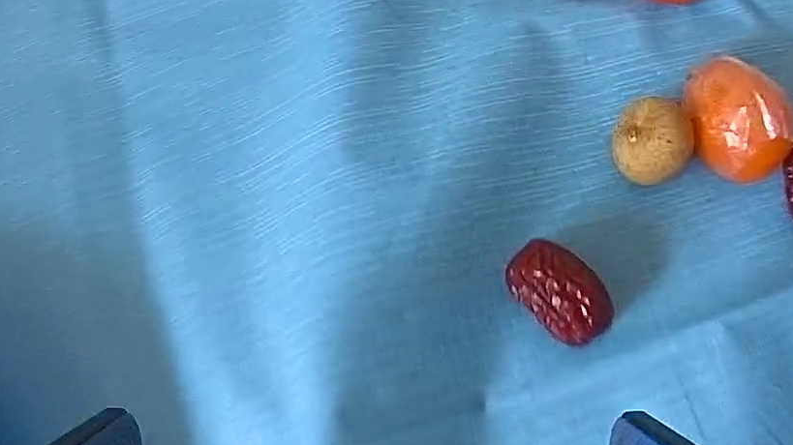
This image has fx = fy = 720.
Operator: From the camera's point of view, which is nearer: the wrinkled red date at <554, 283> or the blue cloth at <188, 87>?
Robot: the wrinkled red date
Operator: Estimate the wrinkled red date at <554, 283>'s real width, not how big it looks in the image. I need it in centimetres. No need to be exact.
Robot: 2 cm
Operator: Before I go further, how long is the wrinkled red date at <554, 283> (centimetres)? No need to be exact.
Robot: 3 cm
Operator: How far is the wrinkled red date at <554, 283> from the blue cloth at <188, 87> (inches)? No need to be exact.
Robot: 5 in
